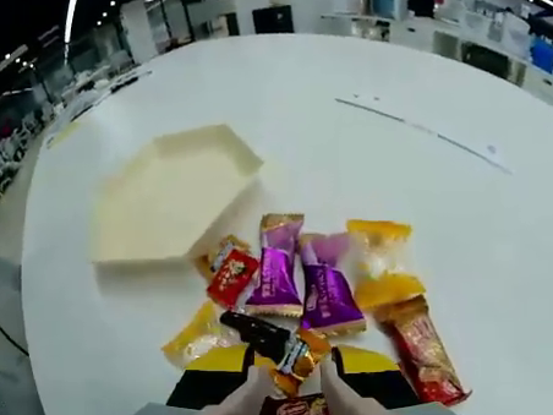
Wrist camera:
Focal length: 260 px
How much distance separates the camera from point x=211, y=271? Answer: The camera is 0.196 m from point x=211, y=271.
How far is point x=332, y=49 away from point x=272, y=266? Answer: About 0.752 m.
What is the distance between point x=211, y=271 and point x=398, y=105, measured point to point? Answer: roughly 0.365 m
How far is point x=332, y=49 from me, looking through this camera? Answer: Point x=332, y=49 sits about 0.681 m away.
